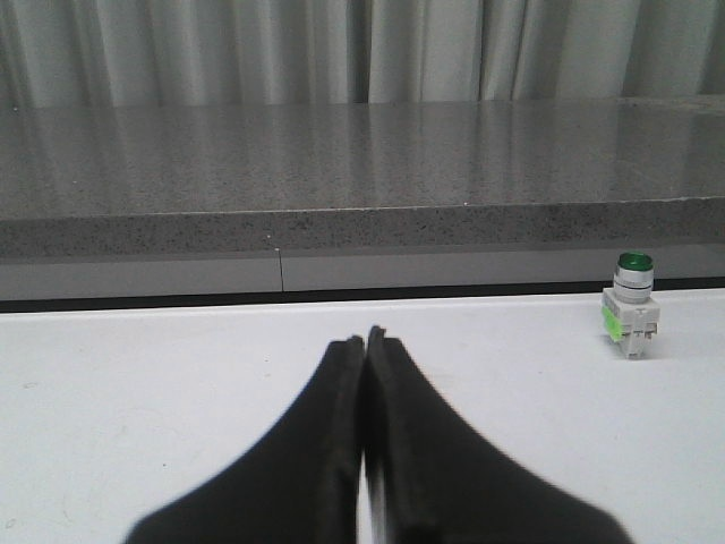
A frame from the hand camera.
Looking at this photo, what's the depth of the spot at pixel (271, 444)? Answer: about 73 millimetres
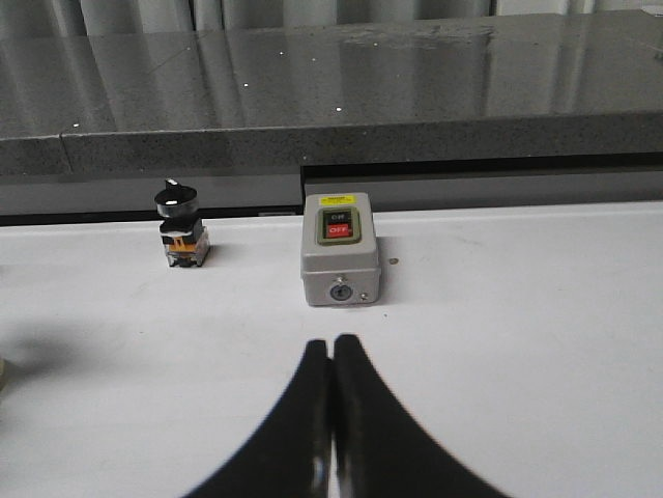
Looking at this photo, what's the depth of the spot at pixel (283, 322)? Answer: about 369 millimetres
